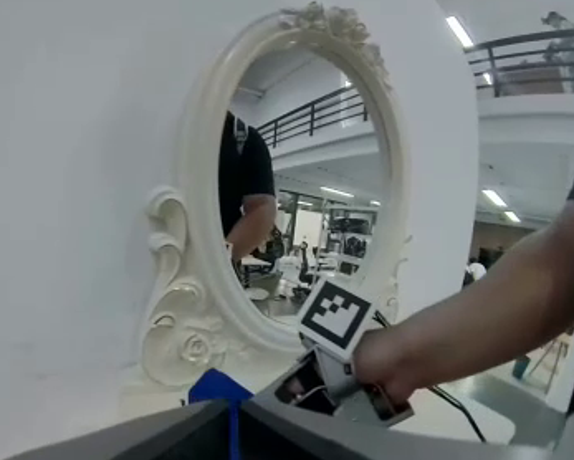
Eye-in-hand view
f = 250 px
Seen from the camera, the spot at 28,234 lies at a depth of 0.233 m.
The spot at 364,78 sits 0.555 m from the camera.
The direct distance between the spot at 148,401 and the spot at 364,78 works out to 0.783 m.
